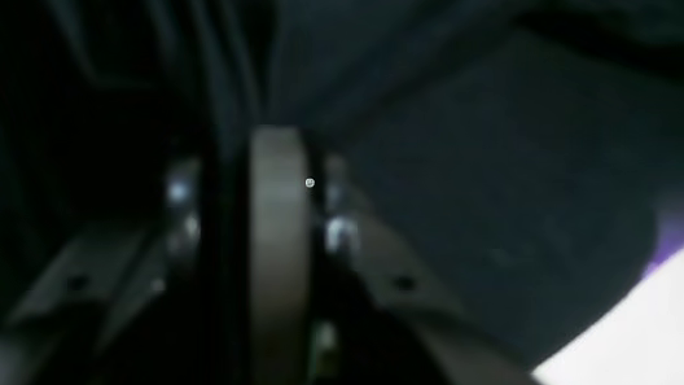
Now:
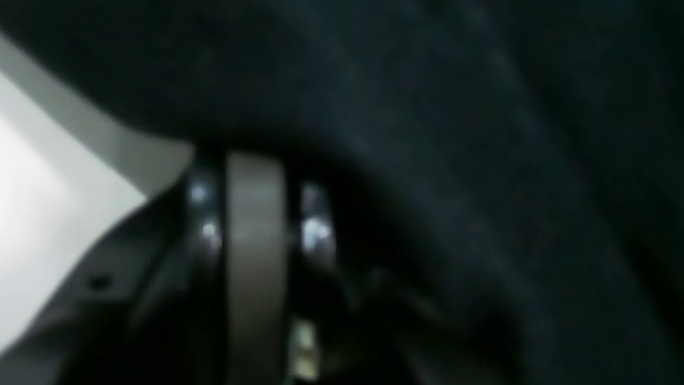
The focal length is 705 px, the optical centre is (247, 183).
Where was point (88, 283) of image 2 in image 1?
on the gripper
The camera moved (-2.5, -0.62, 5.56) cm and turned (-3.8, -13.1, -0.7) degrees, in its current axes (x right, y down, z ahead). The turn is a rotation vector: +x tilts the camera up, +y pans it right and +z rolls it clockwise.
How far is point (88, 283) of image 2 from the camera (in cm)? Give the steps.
In image 1: it moves with the camera, so can't triangulate
Estimated depth ~ 8.8 cm
